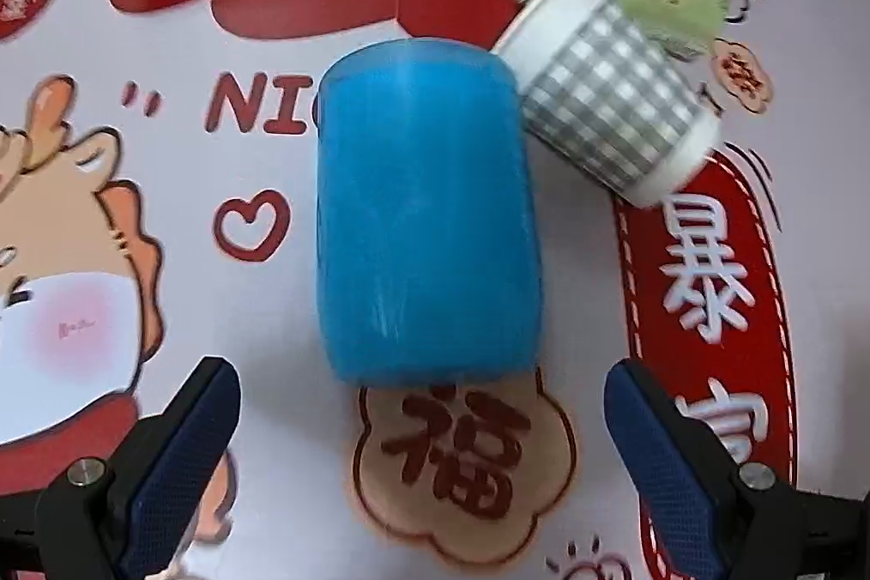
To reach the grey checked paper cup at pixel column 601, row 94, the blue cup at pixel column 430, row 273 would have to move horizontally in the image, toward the right.
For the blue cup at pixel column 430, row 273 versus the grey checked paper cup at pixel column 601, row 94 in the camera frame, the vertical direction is down.
